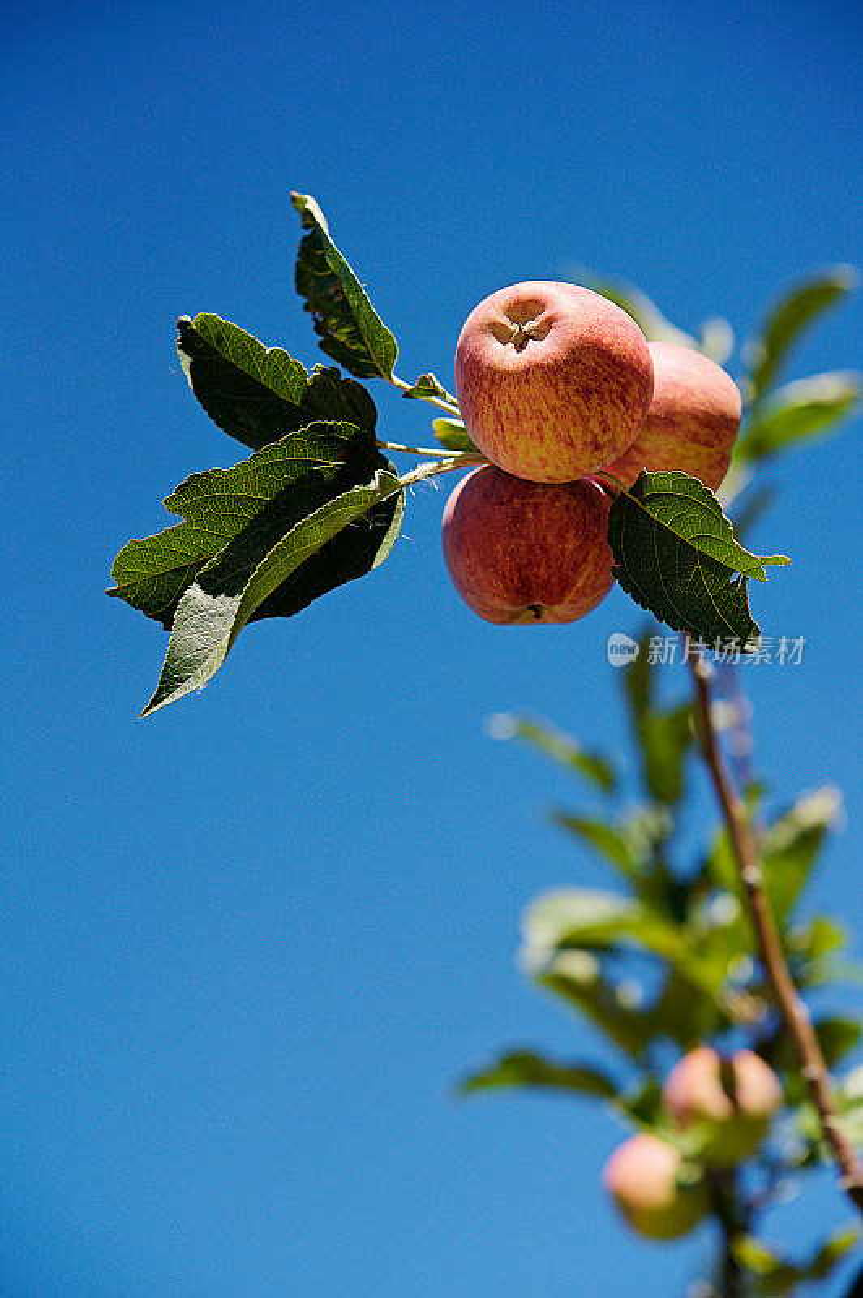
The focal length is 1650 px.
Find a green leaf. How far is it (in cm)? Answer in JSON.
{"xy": [261, 544], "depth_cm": 54.8}
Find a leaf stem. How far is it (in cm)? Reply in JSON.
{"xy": [442, 468], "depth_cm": 59.1}
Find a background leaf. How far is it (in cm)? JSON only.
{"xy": [263, 385], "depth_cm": 58.3}
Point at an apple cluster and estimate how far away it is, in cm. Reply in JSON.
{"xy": [560, 437], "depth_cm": 55.3}
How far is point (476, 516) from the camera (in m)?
0.62
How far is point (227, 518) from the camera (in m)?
0.55
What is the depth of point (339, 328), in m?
0.60
